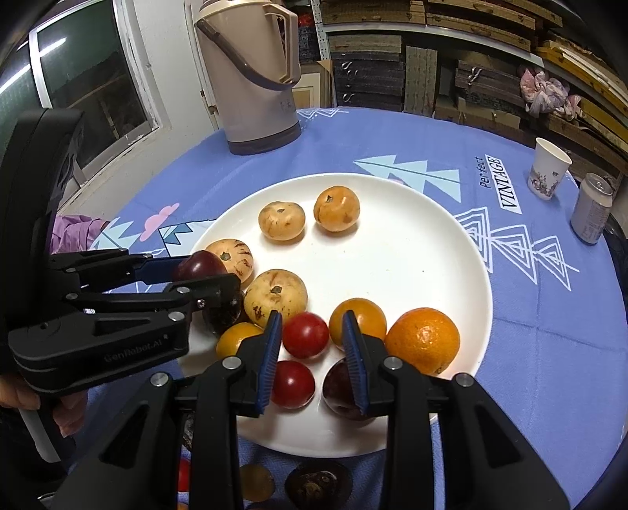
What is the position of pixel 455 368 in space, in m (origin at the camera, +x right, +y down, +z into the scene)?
(0.093, 0.070, 0.121)

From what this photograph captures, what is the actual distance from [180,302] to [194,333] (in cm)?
8.3

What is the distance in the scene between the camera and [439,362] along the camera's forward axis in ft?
0.363

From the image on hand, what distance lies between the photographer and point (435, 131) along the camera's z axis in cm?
39.5

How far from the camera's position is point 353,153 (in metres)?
0.360

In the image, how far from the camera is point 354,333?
0.100 metres

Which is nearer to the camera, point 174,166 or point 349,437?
point 349,437

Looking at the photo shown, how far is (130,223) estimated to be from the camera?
337mm

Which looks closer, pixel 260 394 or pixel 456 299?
pixel 260 394

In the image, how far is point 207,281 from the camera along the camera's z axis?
0.134 m

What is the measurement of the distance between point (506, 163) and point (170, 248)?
56.3cm

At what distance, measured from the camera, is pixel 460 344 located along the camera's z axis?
135mm

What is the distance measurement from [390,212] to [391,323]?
4.60 inches

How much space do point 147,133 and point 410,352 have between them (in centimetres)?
154.9

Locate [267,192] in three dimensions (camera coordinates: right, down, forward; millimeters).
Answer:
(-47, -72, 253)

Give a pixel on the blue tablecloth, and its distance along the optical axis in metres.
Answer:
[506, 184], 0.266 metres

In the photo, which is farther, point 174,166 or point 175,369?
point 174,166

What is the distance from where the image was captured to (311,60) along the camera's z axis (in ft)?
3.348
